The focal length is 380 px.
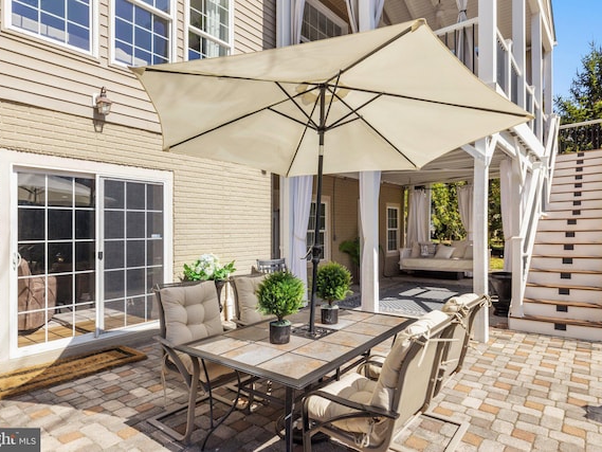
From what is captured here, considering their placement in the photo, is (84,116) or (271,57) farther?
(84,116)

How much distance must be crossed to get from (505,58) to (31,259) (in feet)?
21.3

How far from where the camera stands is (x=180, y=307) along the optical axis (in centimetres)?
298

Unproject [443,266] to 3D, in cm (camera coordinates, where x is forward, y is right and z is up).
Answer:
(994, 378, -106)

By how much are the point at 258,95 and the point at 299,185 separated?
3931 mm

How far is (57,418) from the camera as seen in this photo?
288 cm

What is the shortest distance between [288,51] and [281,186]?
15.8ft

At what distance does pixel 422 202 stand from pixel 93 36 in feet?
31.7

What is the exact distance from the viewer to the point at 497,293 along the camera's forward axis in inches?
247

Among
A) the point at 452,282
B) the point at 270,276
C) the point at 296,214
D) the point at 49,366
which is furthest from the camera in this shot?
the point at 452,282

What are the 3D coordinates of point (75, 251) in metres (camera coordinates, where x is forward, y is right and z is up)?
(4.28, -2.53, -0.29)

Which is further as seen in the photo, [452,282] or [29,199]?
[452,282]

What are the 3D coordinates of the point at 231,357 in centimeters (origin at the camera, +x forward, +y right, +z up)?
(229, -42, -79)

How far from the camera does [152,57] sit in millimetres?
5006

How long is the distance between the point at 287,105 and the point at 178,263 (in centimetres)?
305

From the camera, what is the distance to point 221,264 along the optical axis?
591 centimetres

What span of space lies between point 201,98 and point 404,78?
142cm

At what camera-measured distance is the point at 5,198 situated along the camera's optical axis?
3682 mm

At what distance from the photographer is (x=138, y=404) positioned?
122 inches

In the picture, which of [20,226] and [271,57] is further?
[20,226]

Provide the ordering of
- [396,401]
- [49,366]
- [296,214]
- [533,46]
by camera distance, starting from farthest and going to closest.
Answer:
[533,46], [296,214], [49,366], [396,401]

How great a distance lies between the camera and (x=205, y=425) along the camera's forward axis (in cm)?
280

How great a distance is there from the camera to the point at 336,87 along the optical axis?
8.40 ft
